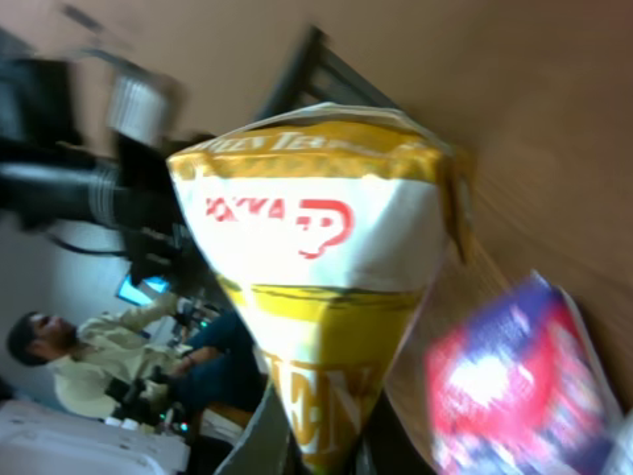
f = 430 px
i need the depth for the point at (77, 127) That's 0.336m.
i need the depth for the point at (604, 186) That's 0.360m.
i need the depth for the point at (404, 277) That's 0.067m.
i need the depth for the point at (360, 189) That's 0.064m.
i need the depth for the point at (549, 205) That's 0.408m.
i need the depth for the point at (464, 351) That's 0.321m.
